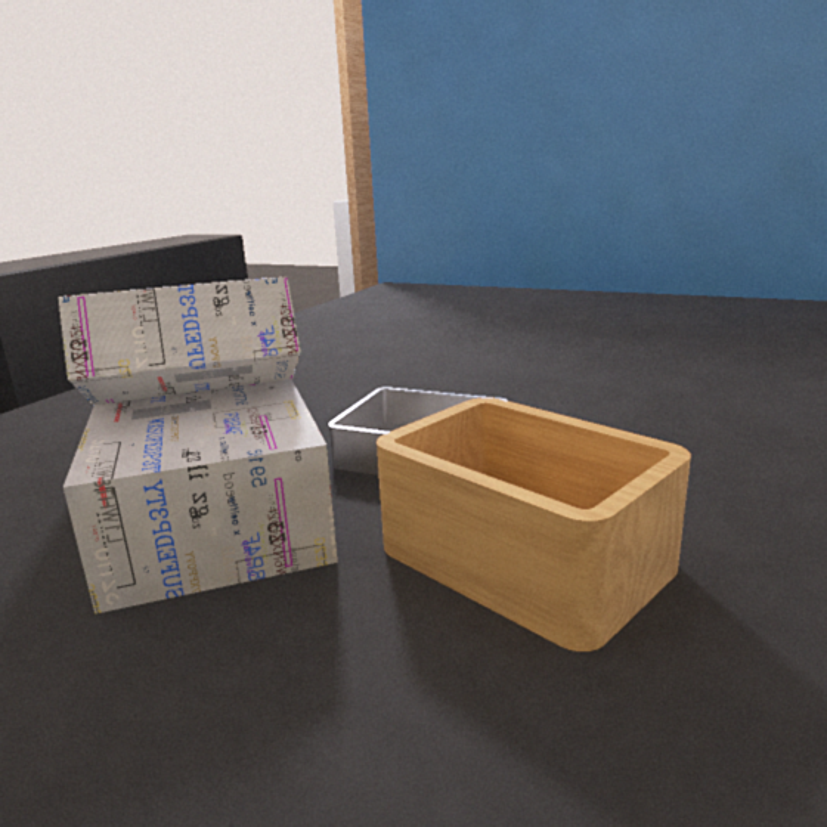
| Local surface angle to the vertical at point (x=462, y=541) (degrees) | 0 |
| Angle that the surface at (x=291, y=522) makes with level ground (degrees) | 90 |
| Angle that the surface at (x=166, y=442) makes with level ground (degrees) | 0 |
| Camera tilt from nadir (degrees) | 69 |
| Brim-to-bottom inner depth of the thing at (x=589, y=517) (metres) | 0.048 |
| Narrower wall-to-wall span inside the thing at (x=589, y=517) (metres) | 0.068 |
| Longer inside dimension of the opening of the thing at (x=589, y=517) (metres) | 0.103 |
